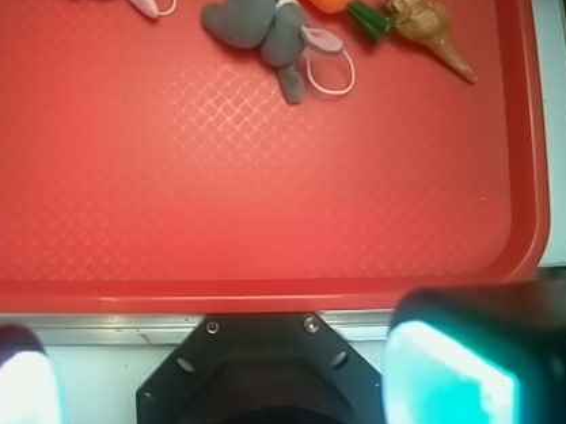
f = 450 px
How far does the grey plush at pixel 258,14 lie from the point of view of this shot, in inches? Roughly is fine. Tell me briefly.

From the lens, the grey plush at pixel 258,14 is about 10 in away.

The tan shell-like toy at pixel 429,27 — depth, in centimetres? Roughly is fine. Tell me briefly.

The tan shell-like toy at pixel 429,27 appears at a camera distance of 28 cm.

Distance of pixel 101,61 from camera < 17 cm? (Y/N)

N

